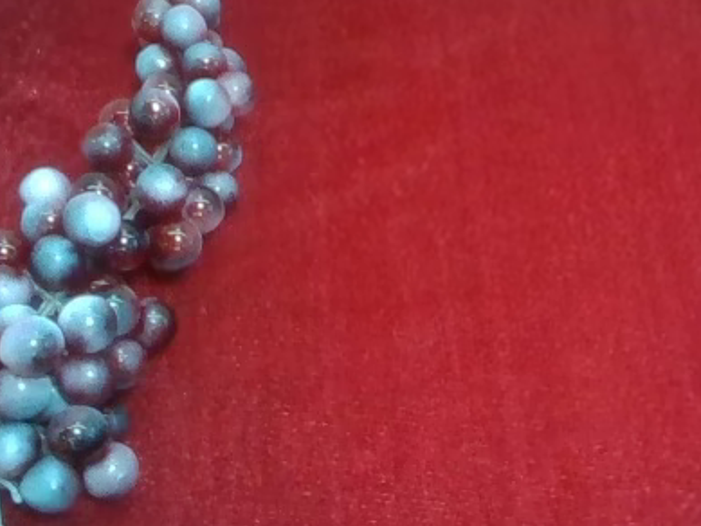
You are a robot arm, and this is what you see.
Question: From the camera's point of view, which is nearer: pixel (150, 272) or pixel (321, 9)?
Answer: Pixel (150, 272)

Question: Tell me the distance between pixel (130, 269) and the grapes @ (83, 251).
Answer: Around 0.021 metres

Question: How far off is pixel (200, 344) from pixel (584, 456)?
Answer: Around 0.140 metres

